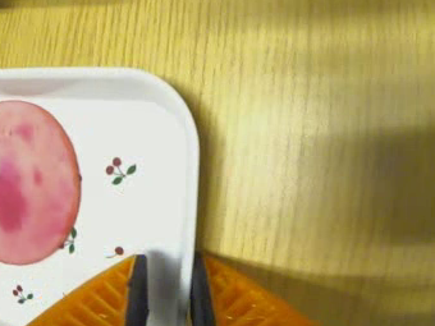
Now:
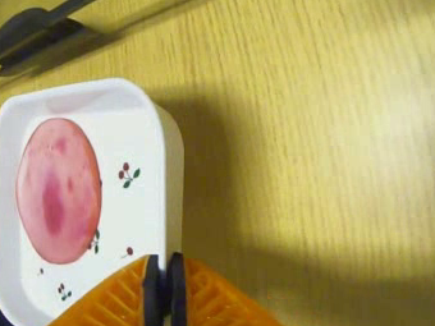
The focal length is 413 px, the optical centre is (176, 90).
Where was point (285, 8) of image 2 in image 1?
[183, 37]
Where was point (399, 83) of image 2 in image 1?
[269, 155]
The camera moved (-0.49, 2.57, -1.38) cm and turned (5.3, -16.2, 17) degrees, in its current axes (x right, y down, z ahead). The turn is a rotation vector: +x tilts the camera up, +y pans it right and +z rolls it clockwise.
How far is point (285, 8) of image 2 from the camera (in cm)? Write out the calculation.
In image 1: (183, 37)
Lens distortion: too large to triangulate
Estimated depth ≈ 17.7 cm
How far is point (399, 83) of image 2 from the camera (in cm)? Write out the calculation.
In image 1: (269, 155)
Lens distortion: too large to triangulate
Estimated depth ≈ 14.1 cm
